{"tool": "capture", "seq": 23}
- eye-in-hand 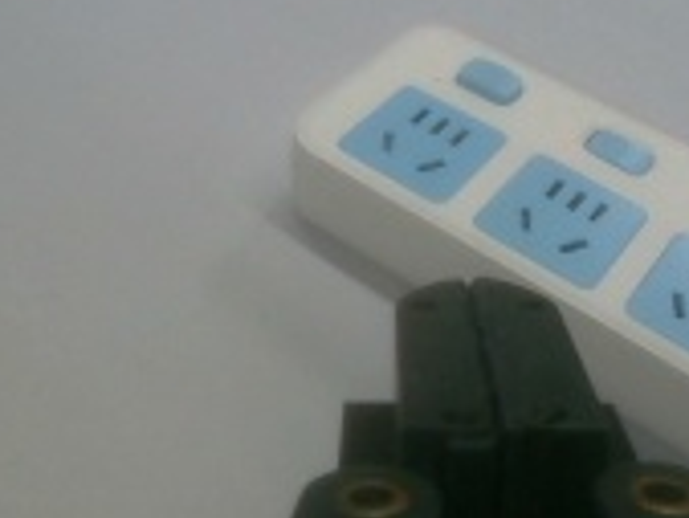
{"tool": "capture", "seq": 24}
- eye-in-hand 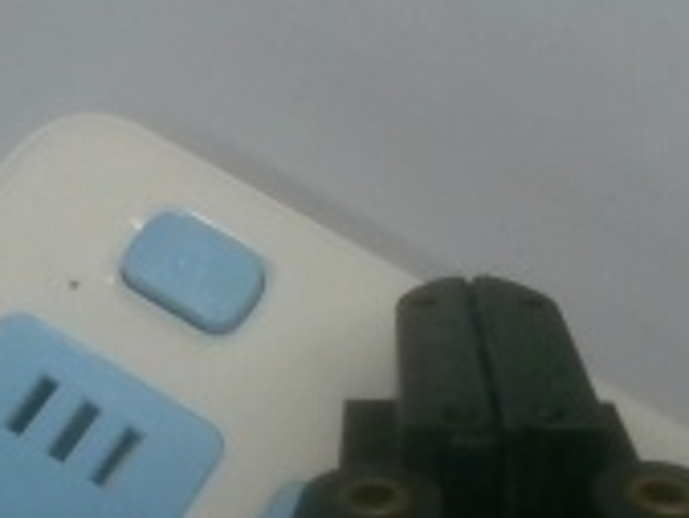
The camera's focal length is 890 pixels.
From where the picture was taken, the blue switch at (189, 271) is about 118 mm away.
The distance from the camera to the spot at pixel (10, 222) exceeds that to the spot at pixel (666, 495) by 51 mm.
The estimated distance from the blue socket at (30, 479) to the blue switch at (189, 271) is 32 mm.
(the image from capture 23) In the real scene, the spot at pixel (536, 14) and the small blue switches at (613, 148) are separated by 108 mm, point to point.
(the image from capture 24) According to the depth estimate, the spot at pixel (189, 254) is 119 mm from the camera.
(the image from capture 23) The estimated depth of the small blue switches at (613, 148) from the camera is 237 mm.
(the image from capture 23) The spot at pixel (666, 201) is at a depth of 226 mm.
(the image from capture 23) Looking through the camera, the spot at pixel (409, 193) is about 222 mm away.
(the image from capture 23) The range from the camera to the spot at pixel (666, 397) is 200 mm.
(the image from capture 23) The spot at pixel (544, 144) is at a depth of 237 mm.
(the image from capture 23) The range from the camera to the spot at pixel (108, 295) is 235 mm.
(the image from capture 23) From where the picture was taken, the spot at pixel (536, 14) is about 326 mm away.
